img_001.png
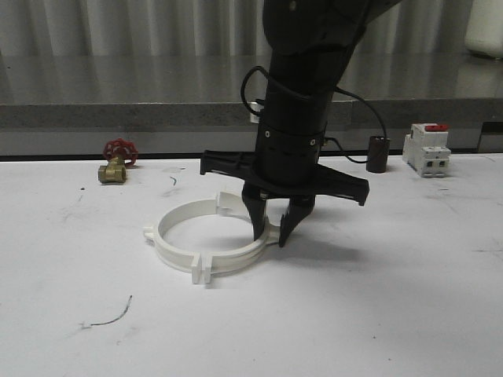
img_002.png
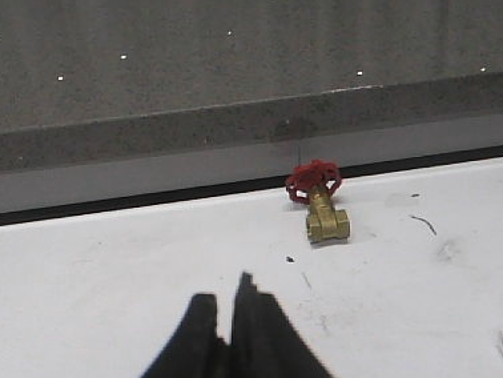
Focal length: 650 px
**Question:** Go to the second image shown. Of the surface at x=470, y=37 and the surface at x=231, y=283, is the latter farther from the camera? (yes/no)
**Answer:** No

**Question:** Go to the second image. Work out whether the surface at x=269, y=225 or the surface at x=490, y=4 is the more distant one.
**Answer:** surface at x=490, y=4

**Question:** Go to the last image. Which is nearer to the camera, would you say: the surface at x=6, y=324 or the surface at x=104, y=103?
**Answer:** surface at x=6, y=324

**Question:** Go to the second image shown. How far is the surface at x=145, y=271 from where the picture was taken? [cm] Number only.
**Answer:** 54.5

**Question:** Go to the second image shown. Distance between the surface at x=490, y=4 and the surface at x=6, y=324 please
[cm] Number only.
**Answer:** 61.3

